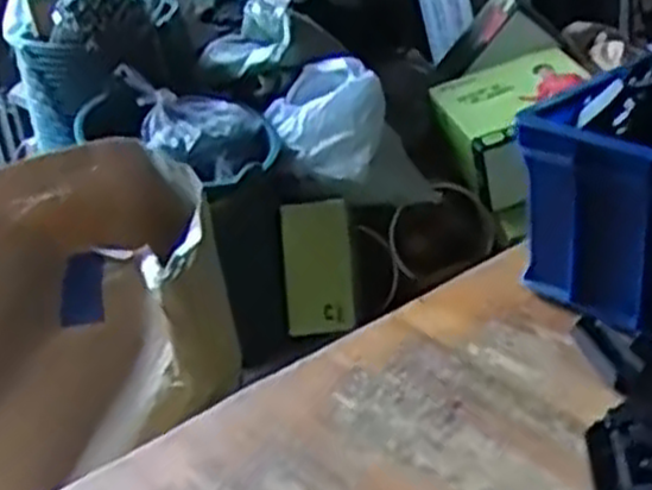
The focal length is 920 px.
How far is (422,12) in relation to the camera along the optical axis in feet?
7.076

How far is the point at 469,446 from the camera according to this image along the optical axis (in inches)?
19.88

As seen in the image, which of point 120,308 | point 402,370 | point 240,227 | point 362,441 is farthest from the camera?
point 240,227

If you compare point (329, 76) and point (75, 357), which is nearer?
point (75, 357)

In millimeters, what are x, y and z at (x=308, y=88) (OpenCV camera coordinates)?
(-29, -253, 1497)

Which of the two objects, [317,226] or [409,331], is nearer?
[409,331]

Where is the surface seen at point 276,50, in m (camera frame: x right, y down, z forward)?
(-0.080, -0.313, 1.493)

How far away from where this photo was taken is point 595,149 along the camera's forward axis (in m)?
0.547

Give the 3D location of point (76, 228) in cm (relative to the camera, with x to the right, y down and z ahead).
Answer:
(-33.1, -2.1, 123.8)

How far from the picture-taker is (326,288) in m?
1.408

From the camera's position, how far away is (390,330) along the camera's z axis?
1.975ft

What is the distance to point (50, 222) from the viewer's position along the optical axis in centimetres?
120.8

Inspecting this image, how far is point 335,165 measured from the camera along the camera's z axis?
55.27 inches

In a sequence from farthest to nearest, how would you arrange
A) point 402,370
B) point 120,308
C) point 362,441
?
1. point 120,308
2. point 402,370
3. point 362,441

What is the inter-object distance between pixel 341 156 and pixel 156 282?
1.557ft

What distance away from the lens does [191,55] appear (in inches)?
64.70

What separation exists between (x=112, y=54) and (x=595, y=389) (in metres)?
1.212

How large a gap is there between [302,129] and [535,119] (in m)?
0.879

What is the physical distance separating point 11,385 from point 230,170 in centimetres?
44.3

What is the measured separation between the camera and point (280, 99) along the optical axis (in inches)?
59.31

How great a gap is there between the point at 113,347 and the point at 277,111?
55.3 centimetres

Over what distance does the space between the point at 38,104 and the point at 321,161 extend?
0.511 metres

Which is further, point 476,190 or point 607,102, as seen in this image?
point 476,190
